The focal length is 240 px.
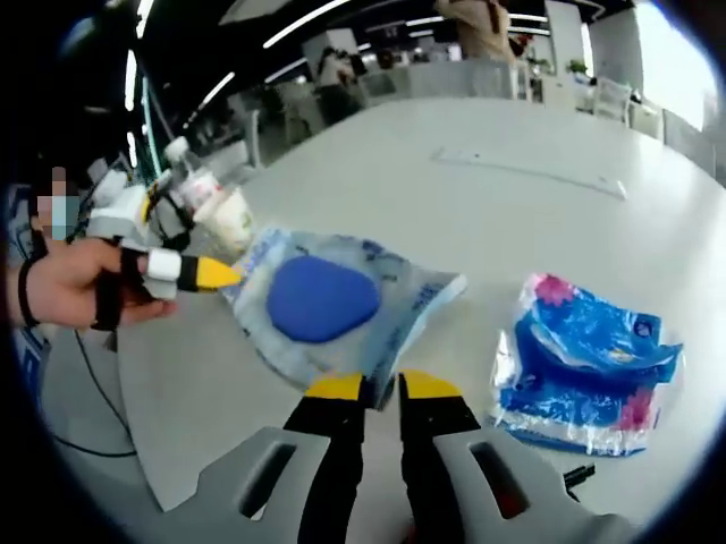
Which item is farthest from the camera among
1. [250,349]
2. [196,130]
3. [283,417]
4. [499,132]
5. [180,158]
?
[196,130]

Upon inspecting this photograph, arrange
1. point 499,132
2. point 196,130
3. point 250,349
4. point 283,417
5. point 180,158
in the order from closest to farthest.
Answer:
point 283,417 < point 250,349 < point 180,158 < point 499,132 < point 196,130

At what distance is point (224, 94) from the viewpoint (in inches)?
113.39

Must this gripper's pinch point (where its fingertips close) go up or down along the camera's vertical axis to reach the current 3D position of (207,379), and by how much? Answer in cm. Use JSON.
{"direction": "down", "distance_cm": 4.7}

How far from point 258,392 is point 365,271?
0.409ft

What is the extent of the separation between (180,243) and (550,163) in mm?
649

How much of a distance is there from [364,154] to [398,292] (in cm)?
33.0

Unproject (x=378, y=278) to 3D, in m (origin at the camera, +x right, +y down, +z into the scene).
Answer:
(0.004, 0.009, 0.173)

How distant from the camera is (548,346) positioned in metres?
0.09

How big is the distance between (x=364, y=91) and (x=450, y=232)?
9.313 ft

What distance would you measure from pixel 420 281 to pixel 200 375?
21.4cm

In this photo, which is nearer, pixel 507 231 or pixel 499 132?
pixel 507 231

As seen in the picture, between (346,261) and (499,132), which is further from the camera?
(499,132)

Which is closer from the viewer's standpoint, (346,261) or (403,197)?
(346,261)

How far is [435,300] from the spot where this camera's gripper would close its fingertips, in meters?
0.04

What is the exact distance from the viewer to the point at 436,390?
3.27 inches

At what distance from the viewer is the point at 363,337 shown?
0.14 meters

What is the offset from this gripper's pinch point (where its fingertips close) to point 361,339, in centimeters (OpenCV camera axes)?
(-1.9, -1.0, 1.7)

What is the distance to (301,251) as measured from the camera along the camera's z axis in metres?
0.22

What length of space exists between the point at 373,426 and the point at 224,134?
5.03 m

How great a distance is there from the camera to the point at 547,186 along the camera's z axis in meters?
0.22

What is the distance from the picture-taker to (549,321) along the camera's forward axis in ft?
0.37

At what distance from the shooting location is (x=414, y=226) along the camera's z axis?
0.23 m

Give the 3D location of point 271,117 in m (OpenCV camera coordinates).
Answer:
(-1.865, -2.740, 3.520)

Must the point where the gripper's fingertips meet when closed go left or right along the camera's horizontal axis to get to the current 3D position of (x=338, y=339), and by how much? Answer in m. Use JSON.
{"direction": "left", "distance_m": 0.034}

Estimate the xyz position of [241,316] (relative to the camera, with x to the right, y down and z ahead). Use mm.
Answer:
(-119, 45, 190)

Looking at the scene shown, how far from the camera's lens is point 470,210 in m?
0.22
